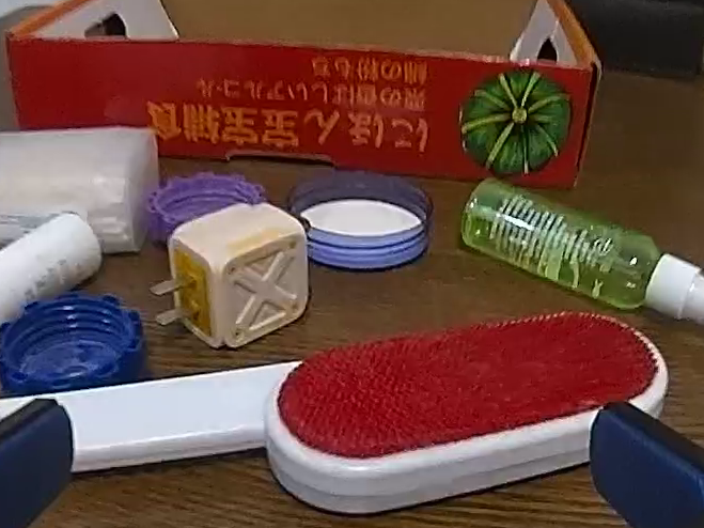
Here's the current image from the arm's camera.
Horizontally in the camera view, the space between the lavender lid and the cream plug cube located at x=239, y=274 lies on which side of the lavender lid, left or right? left
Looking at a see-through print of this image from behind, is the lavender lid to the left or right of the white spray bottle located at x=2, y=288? left
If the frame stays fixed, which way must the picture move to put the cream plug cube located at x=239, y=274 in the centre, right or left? right
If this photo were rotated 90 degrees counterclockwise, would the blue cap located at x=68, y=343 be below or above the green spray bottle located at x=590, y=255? below
